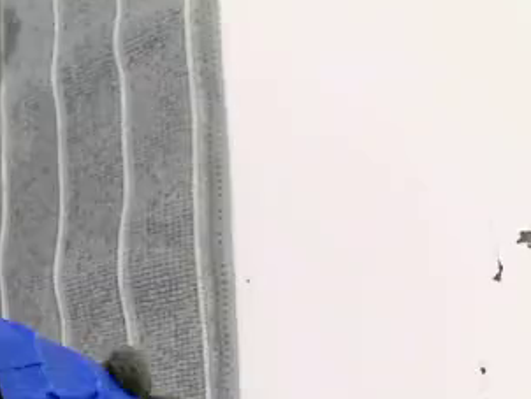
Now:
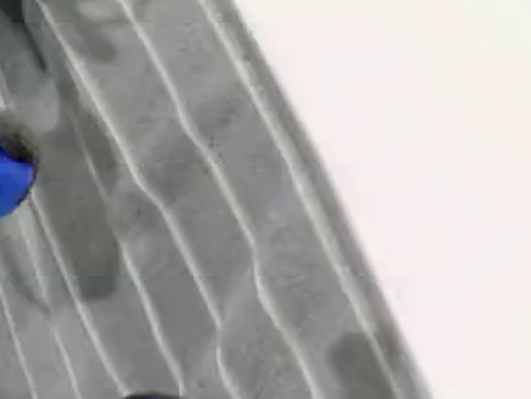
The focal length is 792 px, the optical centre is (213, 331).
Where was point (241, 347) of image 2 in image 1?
[82, 283]
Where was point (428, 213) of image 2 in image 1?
[305, 203]
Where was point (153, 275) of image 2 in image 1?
[27, 180]
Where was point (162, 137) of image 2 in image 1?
[89, 39]
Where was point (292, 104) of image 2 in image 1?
[219, 46]
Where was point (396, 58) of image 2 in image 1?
[333, 30]
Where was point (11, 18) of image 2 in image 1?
out of view
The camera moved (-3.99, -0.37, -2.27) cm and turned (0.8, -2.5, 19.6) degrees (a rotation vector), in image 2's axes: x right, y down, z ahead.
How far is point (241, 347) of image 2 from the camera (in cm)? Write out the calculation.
Same point in image 1: (82, 283)
Lens distortion: small
Corrected for the turn = (82, 283) rotated by (-0.8, 2.5, -19.6) degrees = (110, 335)
Parallax in x = 110 − 241 = -131 px
Pixels from centre = 110 − 213 = -103 px
Depth = (focal length × move right − pixels from centre × move ahead) / parallax = (792 × (-3.99) − (-103) × (-2.27)) / (-131) = (-3160.08 − 233.81) / (-131) = -3393.89 / (-131) = 25.9 cm
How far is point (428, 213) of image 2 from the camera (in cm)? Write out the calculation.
Same point in image 1: (305, 203)
Lens distortion: small
Corrected for the turn = (305, 203) rotated by (-0.8, 2.5, -19.6) degrees = (293, 184)
Parallax in x = 293 − 428 = -135 px
Pixels from centre = 293 − 213 = 80 px
Depth = (focal length × move right − pixels from centre × move ahead) / parallax = (792 × (-3.99) − 80 × (-2.27)) / (-135) = (-3160.08 − (-181.6)) / (-135) = -2978.48 / (-135) = 22.1 cm
